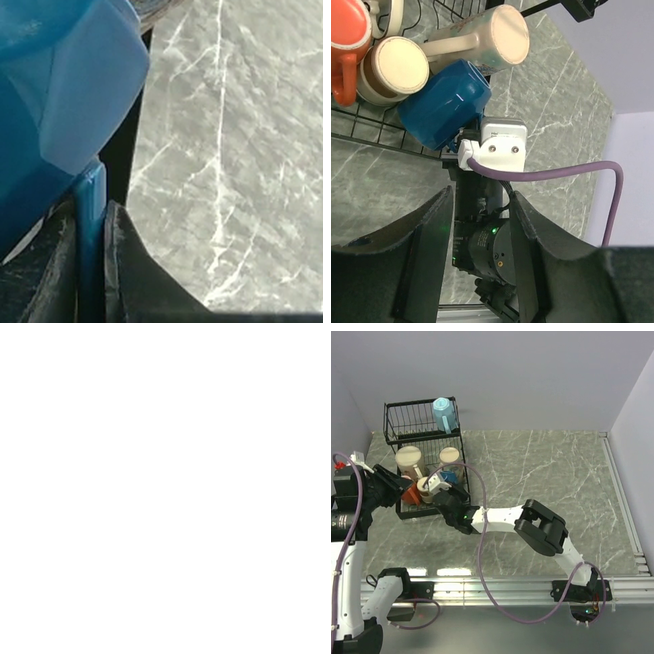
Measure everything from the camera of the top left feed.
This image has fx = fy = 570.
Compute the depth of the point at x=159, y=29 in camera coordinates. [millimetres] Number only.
356
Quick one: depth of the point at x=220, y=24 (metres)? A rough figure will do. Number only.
0.40
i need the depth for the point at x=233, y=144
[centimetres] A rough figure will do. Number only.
37
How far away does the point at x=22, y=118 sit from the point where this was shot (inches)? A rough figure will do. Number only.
4
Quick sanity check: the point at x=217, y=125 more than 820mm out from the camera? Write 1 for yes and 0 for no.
0
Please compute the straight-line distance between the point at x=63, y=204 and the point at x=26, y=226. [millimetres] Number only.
15
